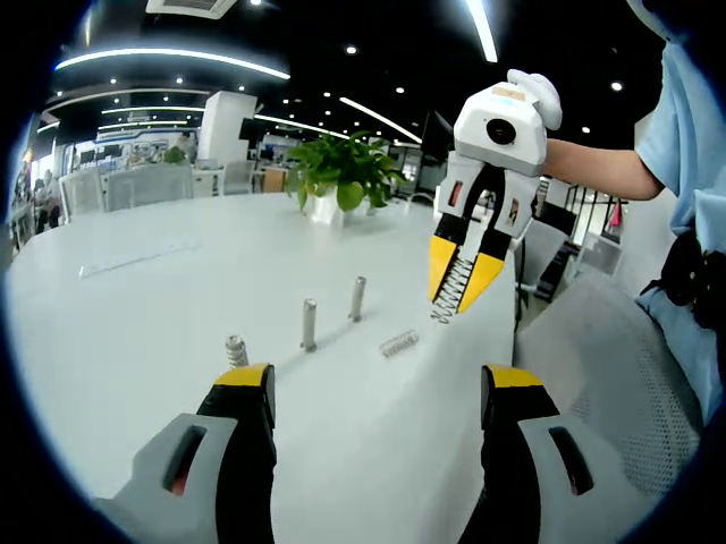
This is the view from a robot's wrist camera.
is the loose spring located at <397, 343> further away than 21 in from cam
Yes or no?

no

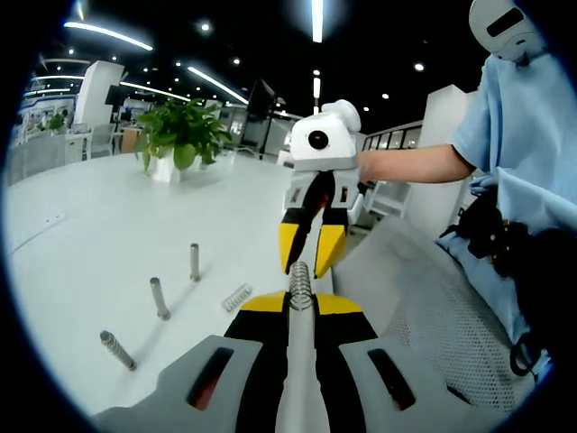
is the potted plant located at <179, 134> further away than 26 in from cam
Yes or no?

no

